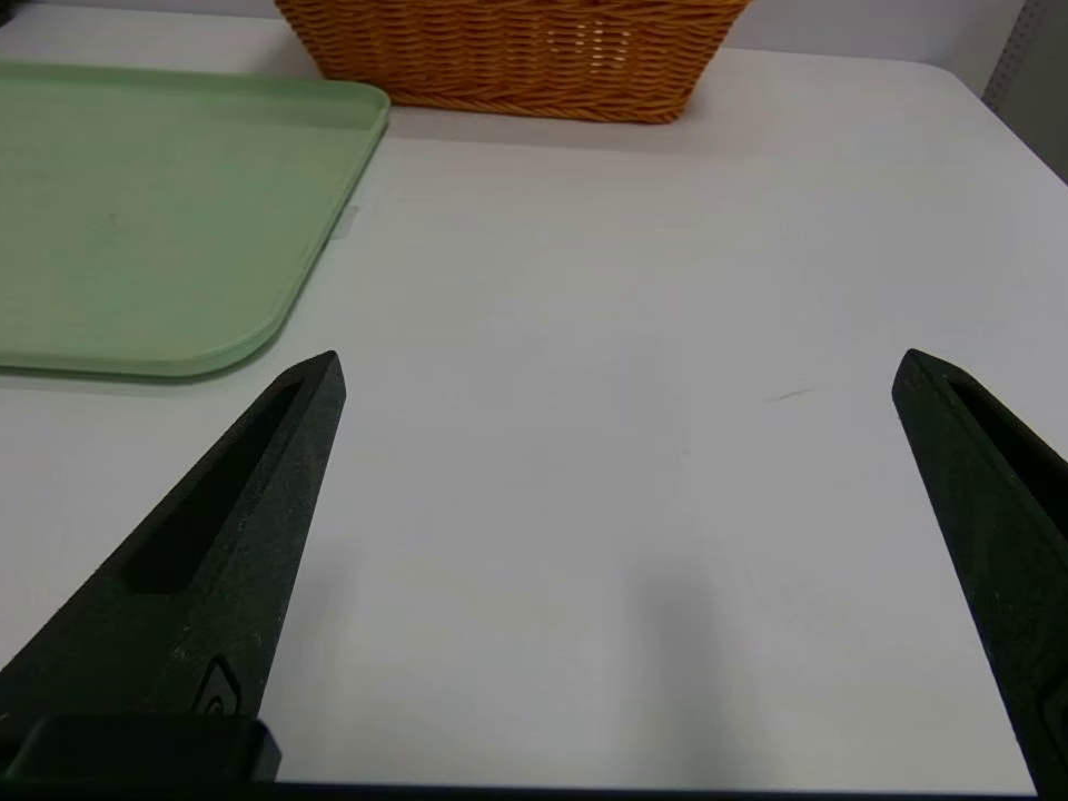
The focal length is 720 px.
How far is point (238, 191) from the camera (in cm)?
35.6
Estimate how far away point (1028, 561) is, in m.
0.082
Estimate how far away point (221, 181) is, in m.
0.363
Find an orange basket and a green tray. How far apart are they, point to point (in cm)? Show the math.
Orange basket: at (585, 59), depth ≈ 41.2 cm
Green tray: at (90, 207), depth ≈ 33.9 cm
Offset across the image ≈ 26.0 cm
Depth offset = 41.2 - 33.9 = 7.3 cm
Total distance = sqrt(offset across the image^2 + depth offset^2) = sqrt(26.0^2 + 7.3^2) = 27.0 cm
